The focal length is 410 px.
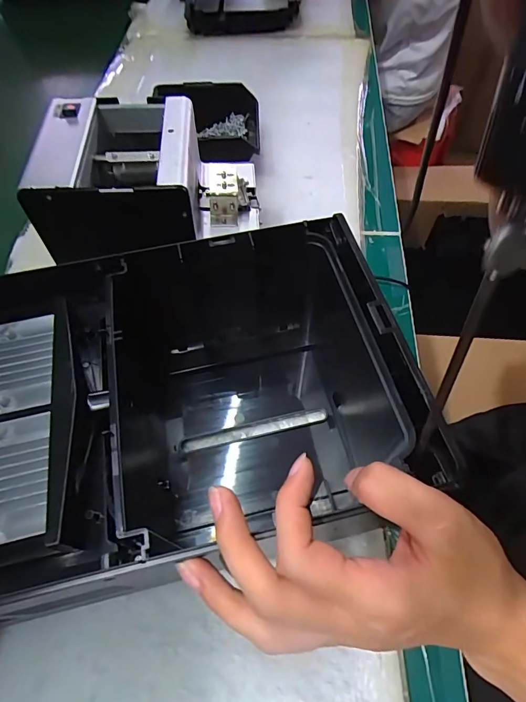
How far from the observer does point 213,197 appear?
36.1cm

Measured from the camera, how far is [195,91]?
521 millimetres

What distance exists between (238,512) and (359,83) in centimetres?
67.7

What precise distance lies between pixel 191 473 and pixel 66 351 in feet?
0.46

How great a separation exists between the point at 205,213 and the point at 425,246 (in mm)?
859

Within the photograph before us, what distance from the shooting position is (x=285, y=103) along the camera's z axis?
0.62m

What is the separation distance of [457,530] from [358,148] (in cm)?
51.0

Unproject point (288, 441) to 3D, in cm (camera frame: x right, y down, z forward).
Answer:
(2.1, 7.5, 33.7)

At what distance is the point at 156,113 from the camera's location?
36.4 cm

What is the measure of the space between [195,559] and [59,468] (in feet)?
0.30

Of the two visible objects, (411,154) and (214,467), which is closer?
(214,467)

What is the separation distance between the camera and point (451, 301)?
3.444ft

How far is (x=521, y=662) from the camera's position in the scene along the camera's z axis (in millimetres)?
176

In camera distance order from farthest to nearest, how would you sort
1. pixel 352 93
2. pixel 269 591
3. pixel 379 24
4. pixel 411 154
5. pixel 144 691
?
1. pixel 411 154
2. pixel 379 24
3. pixel 352 93
4. pixel 144 691
5. pixel 269 591

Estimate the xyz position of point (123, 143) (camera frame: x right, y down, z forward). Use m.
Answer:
(-0.133, -0.197, 0.387)

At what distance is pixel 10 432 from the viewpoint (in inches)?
9.52

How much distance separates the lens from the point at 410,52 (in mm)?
931

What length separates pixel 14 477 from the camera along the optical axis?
0.21 metres

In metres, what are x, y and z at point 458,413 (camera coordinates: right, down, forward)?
(0.372, 0.118, 0.773)

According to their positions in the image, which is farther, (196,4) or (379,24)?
(379,24)

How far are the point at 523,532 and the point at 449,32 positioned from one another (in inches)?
41.08

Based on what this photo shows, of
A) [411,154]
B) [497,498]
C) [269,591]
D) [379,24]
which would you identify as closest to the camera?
[269,591]

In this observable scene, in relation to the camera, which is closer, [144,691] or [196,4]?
[144,691]
